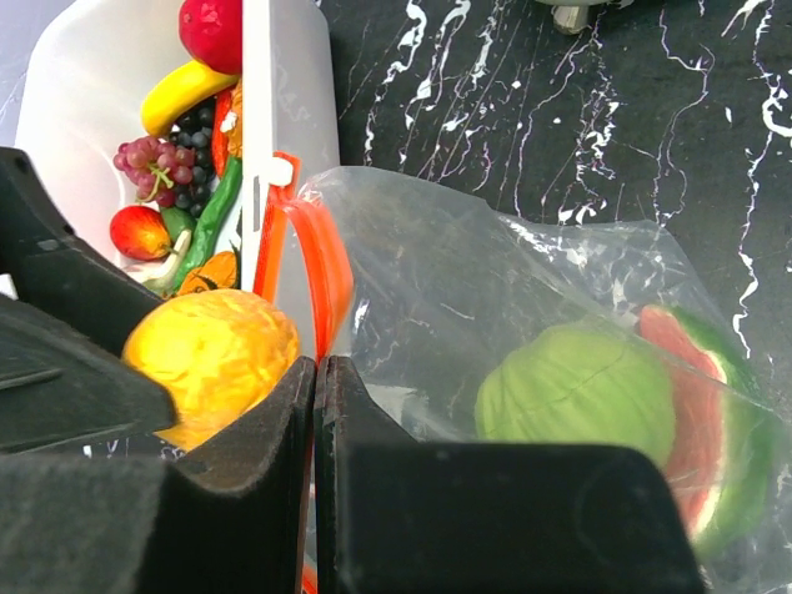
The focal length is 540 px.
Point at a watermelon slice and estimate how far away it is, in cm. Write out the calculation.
Location: (720, 462)
Endpoints: (696, 317), (736, 538)
Size in the image = √((736 − 696)² + (538 − 317)²) = 225 px
Actual size ≈ 11.9 cm
Distance from the camera = focal length × actual size ÷ size in the image = 540 × 11.9 ÷ 225 = 28.6 cm
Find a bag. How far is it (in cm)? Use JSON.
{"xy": [525, 331], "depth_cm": 35.9}
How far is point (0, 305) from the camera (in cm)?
15.2
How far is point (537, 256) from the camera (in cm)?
36.9
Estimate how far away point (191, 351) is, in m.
0.169
